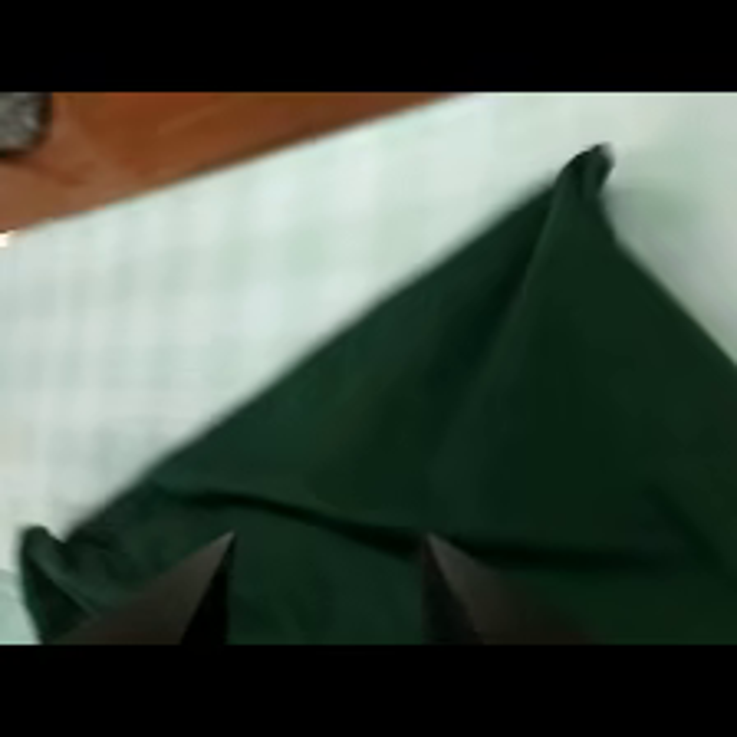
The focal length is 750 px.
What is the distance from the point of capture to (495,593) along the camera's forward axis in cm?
15.5

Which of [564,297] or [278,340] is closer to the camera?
[564,297]

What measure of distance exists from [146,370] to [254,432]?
0.524 ft

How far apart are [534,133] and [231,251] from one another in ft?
0.816

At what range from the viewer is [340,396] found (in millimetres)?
471

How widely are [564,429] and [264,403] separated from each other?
22.6 cm

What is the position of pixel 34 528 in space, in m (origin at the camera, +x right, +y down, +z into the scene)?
(-0.286, 0.119, 0.758)

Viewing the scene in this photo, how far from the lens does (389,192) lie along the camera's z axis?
466mm

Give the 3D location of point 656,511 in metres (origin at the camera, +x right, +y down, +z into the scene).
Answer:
(0.151, 0.046, 0.340)

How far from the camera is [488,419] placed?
39.2 centimetres

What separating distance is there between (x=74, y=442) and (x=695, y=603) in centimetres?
56.1

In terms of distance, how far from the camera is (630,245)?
0.362m

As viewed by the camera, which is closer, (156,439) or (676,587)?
(676,587)

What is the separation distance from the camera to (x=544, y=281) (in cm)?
37.9

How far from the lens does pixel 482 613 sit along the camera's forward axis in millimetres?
147

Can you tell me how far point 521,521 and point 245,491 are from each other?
0.199m

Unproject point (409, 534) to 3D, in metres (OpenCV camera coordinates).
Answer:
(0.050, 0.069, 0.418)

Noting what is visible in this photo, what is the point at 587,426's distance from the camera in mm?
361

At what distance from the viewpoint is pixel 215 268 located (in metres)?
0.581

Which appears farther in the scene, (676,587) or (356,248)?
(356,248)

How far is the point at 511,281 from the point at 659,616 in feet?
0.585
